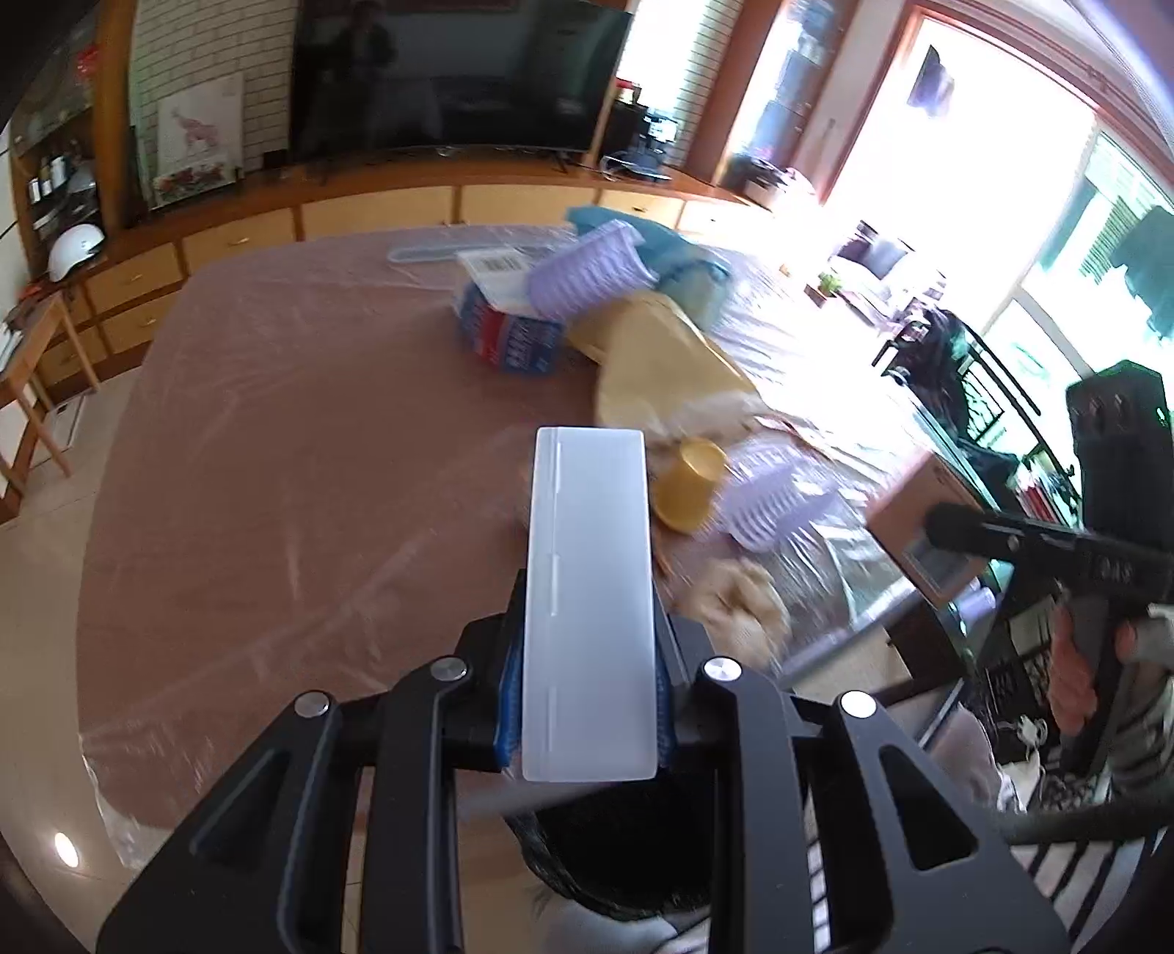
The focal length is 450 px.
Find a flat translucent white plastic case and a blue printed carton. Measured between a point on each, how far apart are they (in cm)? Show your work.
Flat translucent white plastic case: pixel (589, 610), depth: about 8.9 cm
Blue printed carton: pixel (507, 335), depth: about 25.2 cm
Offset in the image plane: about 12.0 cm
Depth offset = 25.2 - 8.9 = 16.3 cm
Distance = sqrt(offset in the image plane^2 + depth offset^2) = sqrt(12.0^2 + 16.3^2) = 20.2 cm
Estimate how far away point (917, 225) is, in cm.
223.2
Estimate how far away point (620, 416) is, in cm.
24.2
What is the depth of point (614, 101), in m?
1.456
